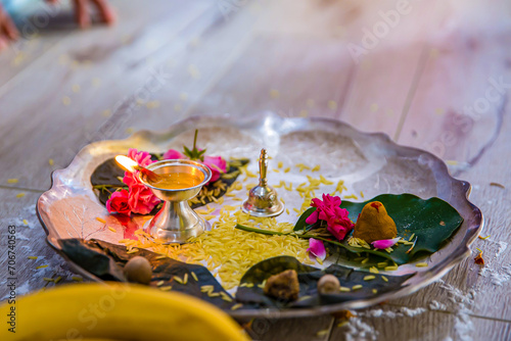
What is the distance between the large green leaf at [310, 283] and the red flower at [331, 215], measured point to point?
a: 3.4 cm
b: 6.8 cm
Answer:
b
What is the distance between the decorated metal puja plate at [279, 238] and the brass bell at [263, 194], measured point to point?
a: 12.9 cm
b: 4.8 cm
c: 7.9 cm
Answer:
b
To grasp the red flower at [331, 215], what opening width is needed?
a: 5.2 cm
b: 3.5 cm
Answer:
b
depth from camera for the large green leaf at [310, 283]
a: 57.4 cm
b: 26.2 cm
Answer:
a
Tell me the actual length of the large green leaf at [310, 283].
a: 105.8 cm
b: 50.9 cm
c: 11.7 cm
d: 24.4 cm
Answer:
c
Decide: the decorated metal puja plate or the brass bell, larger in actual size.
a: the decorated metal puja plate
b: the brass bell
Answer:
a
